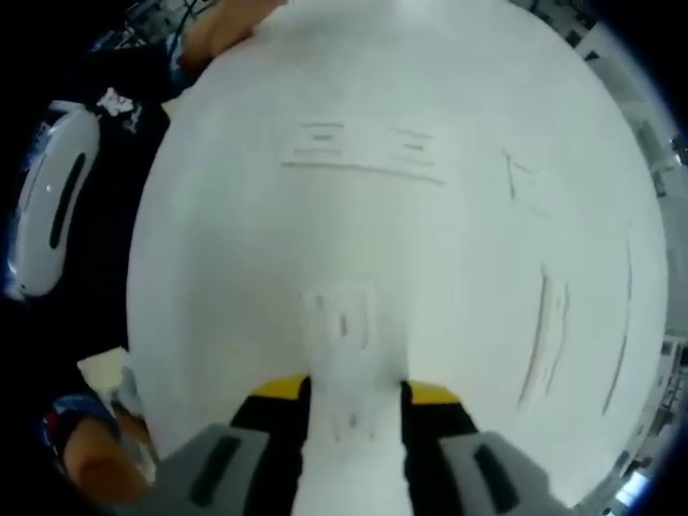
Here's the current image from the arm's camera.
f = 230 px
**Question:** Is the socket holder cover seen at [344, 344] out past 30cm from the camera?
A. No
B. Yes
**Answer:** A

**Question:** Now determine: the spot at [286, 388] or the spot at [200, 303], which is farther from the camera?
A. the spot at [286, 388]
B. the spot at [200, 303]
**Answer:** B

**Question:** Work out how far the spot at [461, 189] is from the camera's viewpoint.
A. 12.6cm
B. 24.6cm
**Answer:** A

